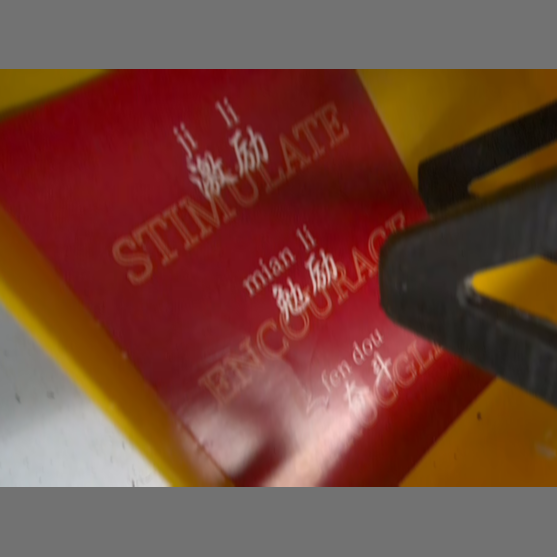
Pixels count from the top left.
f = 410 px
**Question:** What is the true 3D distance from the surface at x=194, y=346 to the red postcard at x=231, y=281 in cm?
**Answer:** 1.9 centimetres.

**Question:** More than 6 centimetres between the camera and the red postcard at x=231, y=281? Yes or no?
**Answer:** Yes.

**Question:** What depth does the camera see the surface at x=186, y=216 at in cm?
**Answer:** 10.8 centimetres.

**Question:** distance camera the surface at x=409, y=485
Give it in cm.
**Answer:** 13.5 centimetres.

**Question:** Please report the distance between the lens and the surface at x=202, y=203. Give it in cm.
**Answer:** 11.0 centimetres.

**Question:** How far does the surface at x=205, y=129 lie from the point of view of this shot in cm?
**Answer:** 11.1 centimetres.

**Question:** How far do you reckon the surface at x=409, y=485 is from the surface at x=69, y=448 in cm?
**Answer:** 13.1 centimetres.

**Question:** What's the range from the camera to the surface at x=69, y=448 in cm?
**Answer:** 16.7 centimetres.

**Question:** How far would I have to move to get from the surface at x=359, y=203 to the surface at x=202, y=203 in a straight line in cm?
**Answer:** 4.7 centimetres.

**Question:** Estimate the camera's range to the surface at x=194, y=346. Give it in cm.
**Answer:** 10.7 centimetres.

